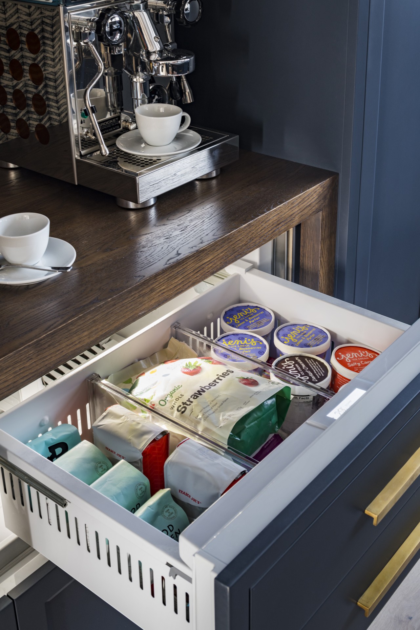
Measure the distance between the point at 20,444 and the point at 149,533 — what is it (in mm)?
212

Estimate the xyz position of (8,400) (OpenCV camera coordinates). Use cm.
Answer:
(-32, 14, 102)

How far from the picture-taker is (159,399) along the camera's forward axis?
88cm

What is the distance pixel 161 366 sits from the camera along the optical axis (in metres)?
0.94

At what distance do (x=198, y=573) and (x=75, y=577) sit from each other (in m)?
0.26

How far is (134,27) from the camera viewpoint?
3.43ft

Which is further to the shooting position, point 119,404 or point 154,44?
point 154,44

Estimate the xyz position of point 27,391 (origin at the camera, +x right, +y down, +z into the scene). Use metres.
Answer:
(-0.30, 0.13, 1.04)

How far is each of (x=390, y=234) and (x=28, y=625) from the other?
3.35 feet

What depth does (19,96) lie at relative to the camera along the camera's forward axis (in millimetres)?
1106

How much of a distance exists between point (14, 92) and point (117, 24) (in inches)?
9.1

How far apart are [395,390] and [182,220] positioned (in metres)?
0.47

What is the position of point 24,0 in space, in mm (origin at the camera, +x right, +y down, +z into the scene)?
(-294, -499, 1007)

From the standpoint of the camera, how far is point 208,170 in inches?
44.3

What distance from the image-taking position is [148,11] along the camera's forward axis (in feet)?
3.54

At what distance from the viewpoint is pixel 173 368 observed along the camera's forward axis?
928 mm

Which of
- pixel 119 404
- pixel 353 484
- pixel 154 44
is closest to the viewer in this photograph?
pixel 353 484

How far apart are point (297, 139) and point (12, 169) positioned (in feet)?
1.81

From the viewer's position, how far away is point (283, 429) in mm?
919

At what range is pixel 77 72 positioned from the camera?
3.43 ft

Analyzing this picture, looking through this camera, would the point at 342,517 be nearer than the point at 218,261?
Yes

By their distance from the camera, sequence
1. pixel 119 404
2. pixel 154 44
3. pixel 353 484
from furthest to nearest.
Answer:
pixel 154 44
pixel 119 404
pixel 353 484

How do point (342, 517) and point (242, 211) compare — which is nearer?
point (342, 517)
